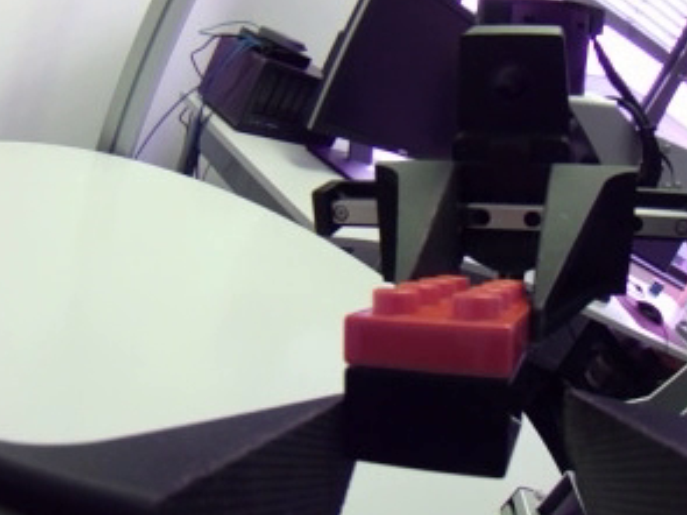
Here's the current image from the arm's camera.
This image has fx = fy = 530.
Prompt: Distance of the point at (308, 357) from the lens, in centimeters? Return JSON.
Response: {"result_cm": 60.1}

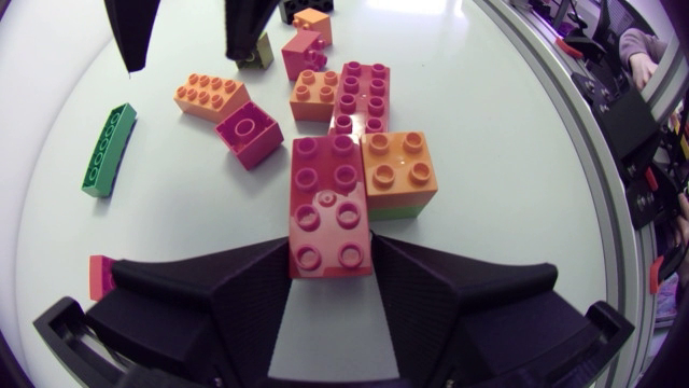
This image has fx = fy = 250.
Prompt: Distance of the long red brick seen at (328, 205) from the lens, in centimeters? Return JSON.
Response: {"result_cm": 9.5}

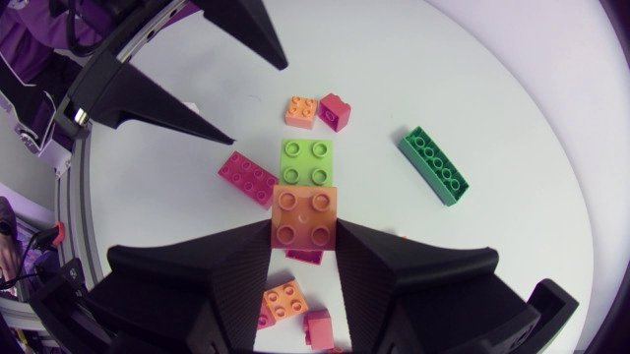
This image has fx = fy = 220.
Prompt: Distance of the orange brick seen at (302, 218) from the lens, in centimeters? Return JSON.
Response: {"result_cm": 10.7}

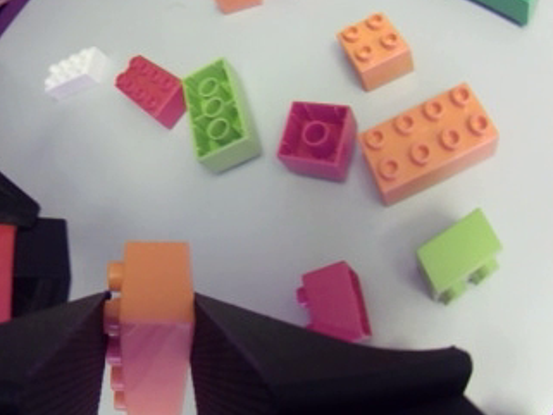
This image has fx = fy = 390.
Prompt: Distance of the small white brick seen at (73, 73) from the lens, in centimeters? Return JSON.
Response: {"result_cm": 29.8}

